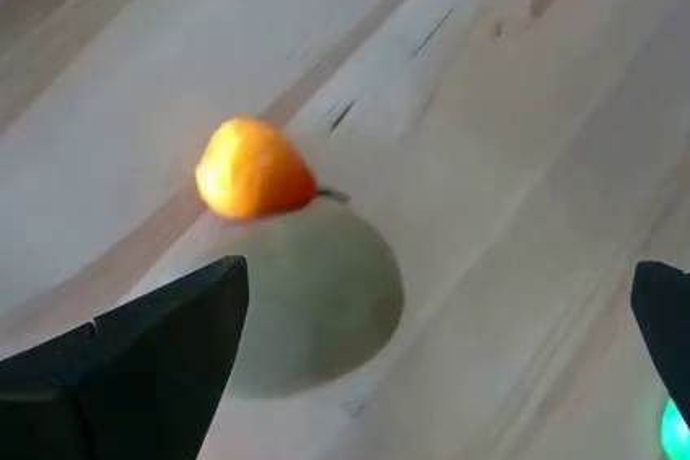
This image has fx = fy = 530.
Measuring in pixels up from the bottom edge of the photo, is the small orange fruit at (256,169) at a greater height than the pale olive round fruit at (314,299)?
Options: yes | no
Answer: yes
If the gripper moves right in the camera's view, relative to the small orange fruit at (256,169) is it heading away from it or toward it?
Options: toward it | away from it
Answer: away from it
